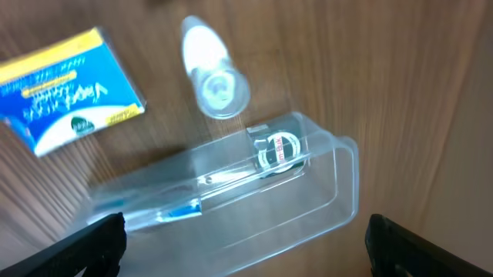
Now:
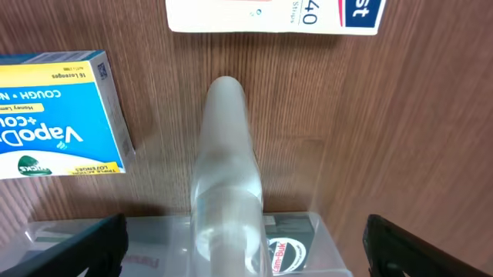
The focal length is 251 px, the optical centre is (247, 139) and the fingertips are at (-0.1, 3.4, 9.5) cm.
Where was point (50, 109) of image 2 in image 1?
[81, 74]
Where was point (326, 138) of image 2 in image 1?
[278, 46]
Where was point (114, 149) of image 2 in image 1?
[131, 92]
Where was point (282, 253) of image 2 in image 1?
[281, 147]
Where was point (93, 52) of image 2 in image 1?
[95, 27]
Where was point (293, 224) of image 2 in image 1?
[281, 123]
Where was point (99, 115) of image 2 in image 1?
[114, 68]
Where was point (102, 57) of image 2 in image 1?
[102, 29]
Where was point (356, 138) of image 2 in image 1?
[300, 39]
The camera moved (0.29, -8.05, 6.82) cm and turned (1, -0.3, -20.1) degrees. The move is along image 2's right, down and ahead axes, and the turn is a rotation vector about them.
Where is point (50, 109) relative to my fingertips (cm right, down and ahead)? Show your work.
Match in image 1: (81, 74)
Lens distortion: small
Without the rotation = (81, 74) rotated by (-1, 0.3, 20.1) degrees = (115, 27)
Parallax in y = 27 - 109 = -82 px
Pixels from centre = 27 - 139 = -112 px
Depth = (focal length * move down - pixels from centre * move ahead) / parallax = (251 * (-8.05) - (-112) * 6.82) / (-82) = (-2020.55 - (-763.84)) / (-82) = -1256.71 / (-82) = 15.3 cm
Right of the camera = (x - centre x) * depth / focal length = (50 - 247) * 15.3 / 251 = -12.0 cm
Down from the camera = (y - centre y) * depth / focal length = (109 - 139) * 15.3 / 251 = -1.8 cm
Offset = (right, down, depth) - fingertips = (-12.0, -1.8, 15.3) - (-0.1, 3.4, 9.5) = (-11.9, -5.2, 5.8) cm
Would the fingertips close on that exact spot? no
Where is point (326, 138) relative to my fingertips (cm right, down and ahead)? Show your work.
Match in image 1: (278, 46)
Lens distortion: small
Without the rotation = (278, 46) rotated by (-1, 0.3, 20.1) degrees = (308, 67)
Parallax in y = 67 - 138 = -71 px
Pixels from centre = 67 - 139 = -72 px
Depth = (focal length * move down - pixels from centre * move ahead) / parallax = (251 * (-8.05) - (-72) * 6.82) / (-71) = (-2020.55 - (-491.04)) / (-71) = -1529.51 / (-71) = 21.5 cm
Right of the camera = (x - centre x) * depth / focal length = (326 - 247) * 21.5 / 251 = 6.8 cm
Down from the camera = (y - centre y) * depth / focal length = (138 - 139) * 21.5 / 251 = -0.1 cm
Offset = (right, down, depth) - fingertips = (6.8, -0.1, 21.5) - (-0.1, 3.4, 9.5) = (6.9, -3.5, 12.0) cm
Would the fingertips close on that exact spot? no
